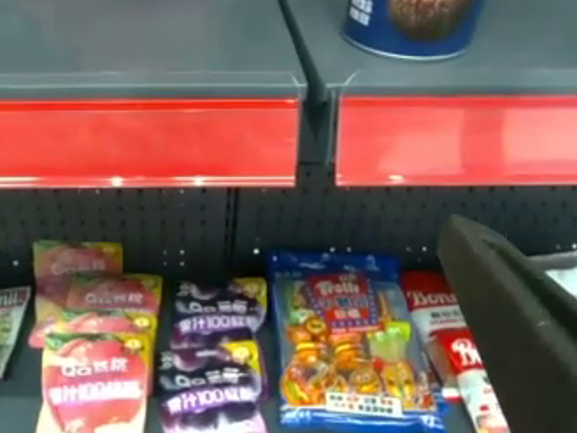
Determine the distance from pixel (149, 34) to pixel (209, 56). (in inches) Straight line: 1.7 inches.
depth check: pixel (537, 142) vs pixel (299, 377), which is farther Pixel (299, 377) is deeper.
Could you work out the distance between pixel (509, 120) and pixel (158, 228) in inches? Straight line: 18.3 inches.
I need to know if pixel (158, 228) is closer than 15 inches to the camera. no
